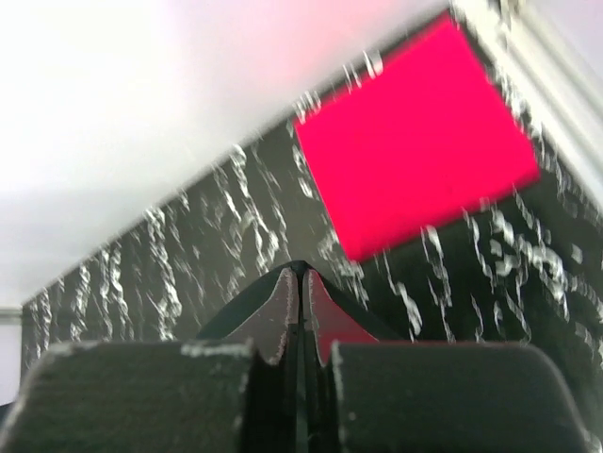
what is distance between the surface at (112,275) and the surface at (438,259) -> 0.628 m.
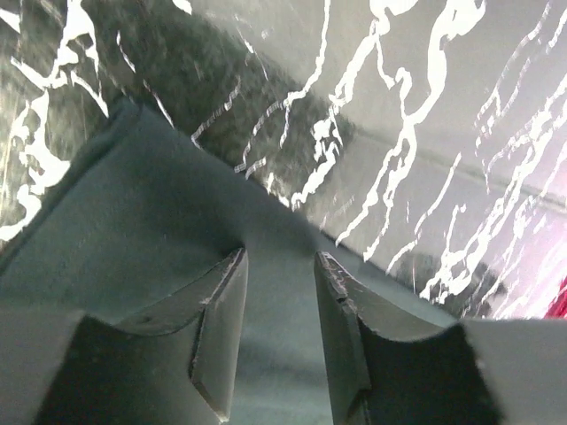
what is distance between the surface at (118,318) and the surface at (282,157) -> 0.096 m.
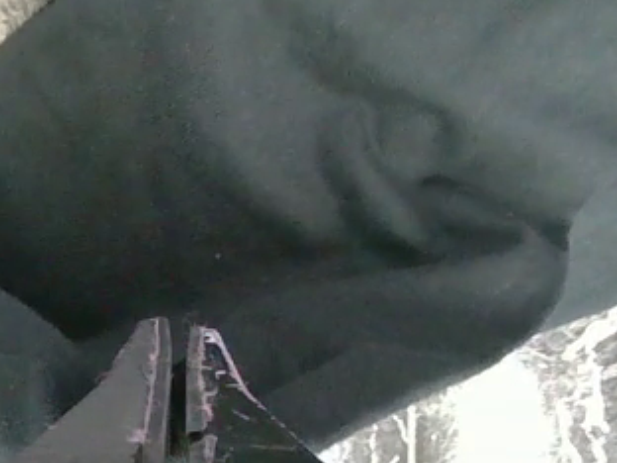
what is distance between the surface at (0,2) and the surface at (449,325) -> 0.185 m.
